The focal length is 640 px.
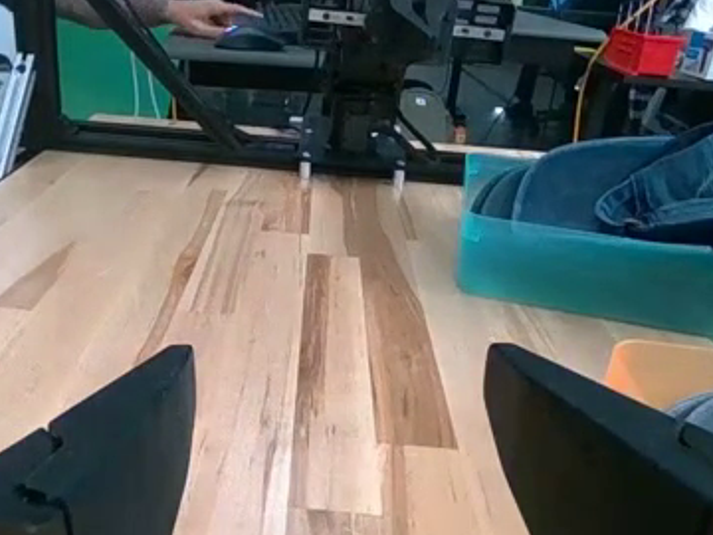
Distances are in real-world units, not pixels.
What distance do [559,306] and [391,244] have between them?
0.16m

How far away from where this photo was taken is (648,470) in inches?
2.76

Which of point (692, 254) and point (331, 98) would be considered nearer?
point (692, 254)

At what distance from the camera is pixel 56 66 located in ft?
2.33

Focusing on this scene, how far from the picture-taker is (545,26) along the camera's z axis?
1.29m

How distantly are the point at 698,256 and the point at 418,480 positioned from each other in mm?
270

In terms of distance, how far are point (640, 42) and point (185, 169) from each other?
7.212 feet

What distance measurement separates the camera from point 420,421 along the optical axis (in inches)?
14.59

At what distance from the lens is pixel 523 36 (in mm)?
1183

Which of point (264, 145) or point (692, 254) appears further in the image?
point (264, 145)

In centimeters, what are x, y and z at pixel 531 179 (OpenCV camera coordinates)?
(15.6, -8.0, 60.0)

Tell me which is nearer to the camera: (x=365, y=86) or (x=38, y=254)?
(x=38, y=254)

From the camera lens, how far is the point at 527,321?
48.7 centimetres

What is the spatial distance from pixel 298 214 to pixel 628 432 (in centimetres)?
56.4

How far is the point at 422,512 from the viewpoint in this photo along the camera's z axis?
0.31 metres

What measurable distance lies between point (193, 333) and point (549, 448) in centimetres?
35.8

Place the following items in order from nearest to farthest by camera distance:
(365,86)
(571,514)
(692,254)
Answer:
(571,514) < (692,254) < (365,86)

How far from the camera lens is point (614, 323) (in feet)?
1.64

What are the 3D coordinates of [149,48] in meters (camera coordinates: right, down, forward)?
(-0.236, -0.249, 0.708)

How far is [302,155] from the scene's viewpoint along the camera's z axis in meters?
0.73

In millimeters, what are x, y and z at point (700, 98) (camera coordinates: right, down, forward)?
(1416, -705, 2809)

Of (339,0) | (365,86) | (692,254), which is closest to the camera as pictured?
(692,254)

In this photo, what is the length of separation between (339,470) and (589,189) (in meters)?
0.39
